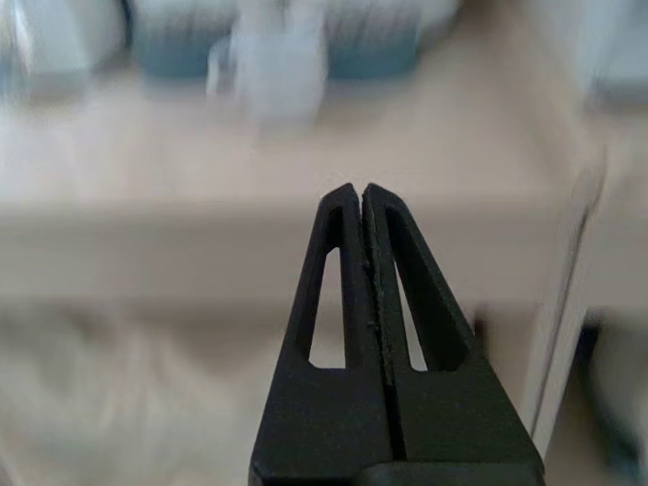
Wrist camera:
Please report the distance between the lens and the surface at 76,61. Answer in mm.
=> 589 mm.
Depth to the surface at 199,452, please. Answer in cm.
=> It's 70.9 cm away.
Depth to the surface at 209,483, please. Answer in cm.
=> Looks like 70.7 cm.
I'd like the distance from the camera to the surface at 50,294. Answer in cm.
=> About 45.4 cm from the camera.
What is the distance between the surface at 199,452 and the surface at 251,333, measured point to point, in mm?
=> About 186 mm apart.
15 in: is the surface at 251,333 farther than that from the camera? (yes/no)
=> yes
